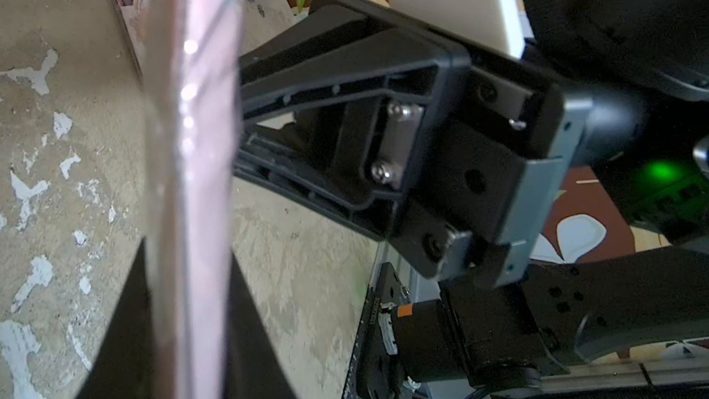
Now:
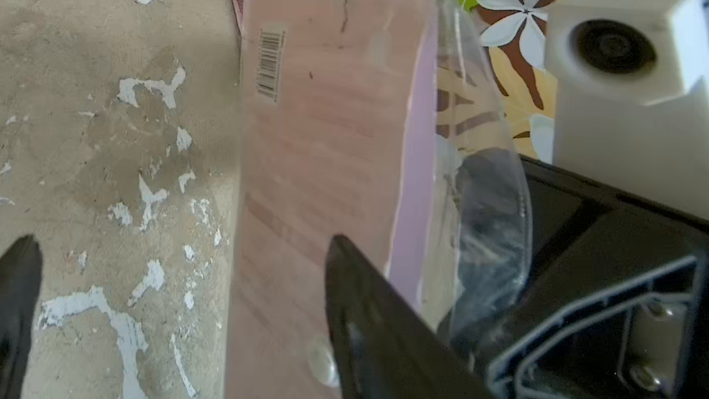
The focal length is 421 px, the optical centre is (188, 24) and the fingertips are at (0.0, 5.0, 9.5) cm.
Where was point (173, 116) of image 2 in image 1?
[46, 102]
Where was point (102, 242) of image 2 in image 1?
out of view
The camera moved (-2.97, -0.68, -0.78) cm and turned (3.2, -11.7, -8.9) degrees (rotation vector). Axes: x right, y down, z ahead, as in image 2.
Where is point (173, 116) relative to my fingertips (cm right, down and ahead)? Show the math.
Match in image 1: (46, 102)
Lens distortion: small
Without the rotation = (46, 102) rotated by (-3.2, 11.7, 8.9) degrees = (124, 107)
Disparity in x = 124 - 173 = -49 px
Pixels from centre = 124 - 188 = -64 px
Depth = (focal length × move right - pixels from centre × move ahead) / disparity = (421 × (-2.97) - (-64) × (-0.78)) / (-49) = (-1250.37 - 49.92) / (-49) = -1300.29 / (-49) = 26.5 cm
Right of the camera ≈ -1.0 cm
Down from the camera ≈ 5.4 cm
Offset = (right, down, depth) - fingertips = (-1.0, 5.4, 26.5) - (0.0, 5.0, 9.5) = (-1.0, 0.4, 17.0) cm
Is that point where the fingertips would close? no
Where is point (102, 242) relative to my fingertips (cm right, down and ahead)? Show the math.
Match in image 1: out of view, so can't triangulate
Depth ≈ 20.7 cm
Right of the camera ≈ -4.2 cm
Down from the camera ≈ 10.0 cm
Offset = (right, down, depth) - fingertips = (-4.2, 10.0, 20.7) - (0.0, 5.0, 9.5) = (-4.2, 5.0, 11.2) cm
Is that point where the fingertips would close? no
